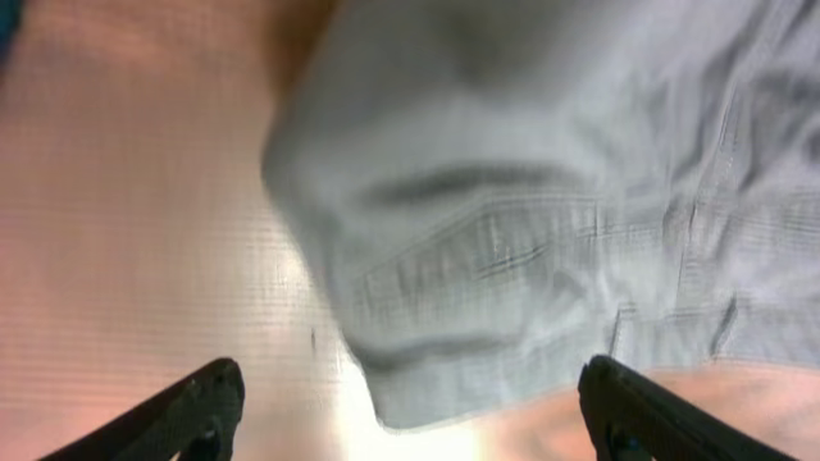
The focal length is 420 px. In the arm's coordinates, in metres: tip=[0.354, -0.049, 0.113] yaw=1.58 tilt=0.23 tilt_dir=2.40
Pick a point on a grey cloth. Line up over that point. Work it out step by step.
Grey cloth: at (542, 158)
Where the gripper would land: (374, 228)
Gap right in the image ≈ 0.085 m
Gap up in the image ≈ 0.036 m
Image right, in the arm's axes = (cos(yaw), sin(yaw)) = (cos(1.58), sin(1.58)) = (-0.009, 1.000)
Image up, in the arm's axes = (-sin(yaw), cos(yaw)) = (-1.000, -0.009)
Move = gap right · image right + gap up · image up = 0.085 · (-0.009, 1.000) + 0.036 · (-1.000, -0.009) = (-0.037, 0.085) m
Goal = tip + move = (0.354, -0.049) + (-0.037, 0.085) = (0.317, 0.036) m
Length of the move = √((-0.037)² + 0.085²) = 0.093 m
Lined up already (within 0.02 m)? 0.093 ≥ 0.02, so no
